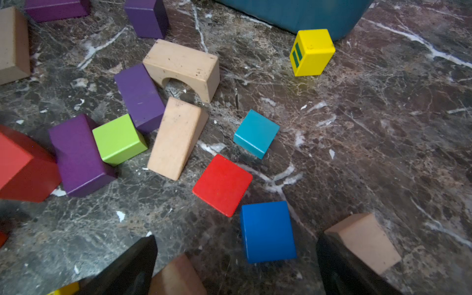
From where the picture was taken, the blue cube located at (x=266, y=230) is about 9.9 centimeters away.
Lining up the fingers on the blue cube located at (x=266, y=230) means moving them 1.9 centimeters right and 0.4 centimeters up.
From the lens, the tan wedge located at (x=365, y=242) is about 10.8 centimeters away.
Taken left-right from the claw, the tan wedge located at (x=365, y=242) is located 8.5 centimeters right.
